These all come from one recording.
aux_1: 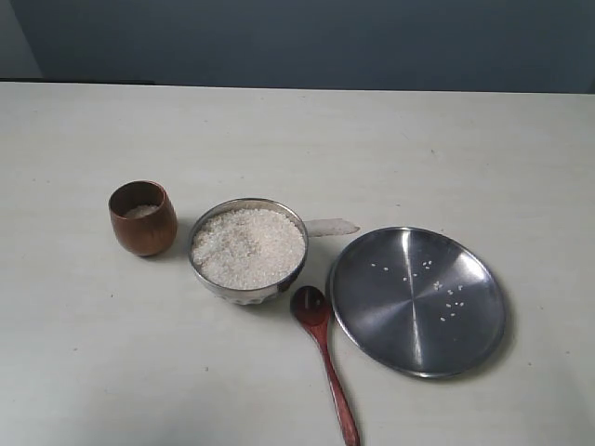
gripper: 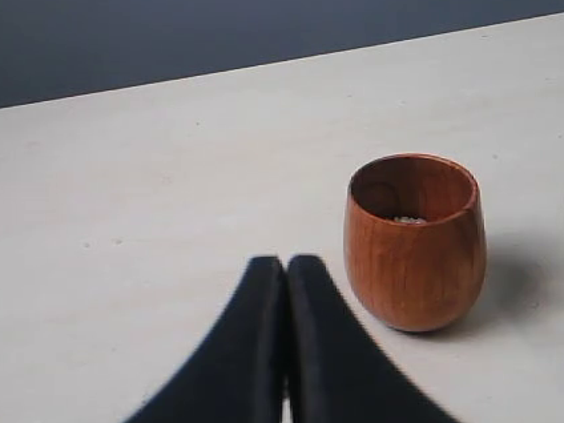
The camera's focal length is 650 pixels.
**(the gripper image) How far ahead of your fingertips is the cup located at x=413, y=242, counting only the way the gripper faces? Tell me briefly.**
Approximately 17.7 cm.

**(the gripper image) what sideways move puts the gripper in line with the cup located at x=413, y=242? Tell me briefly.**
Roughly 6.4 cm right for the cup located at x=413, y=242.

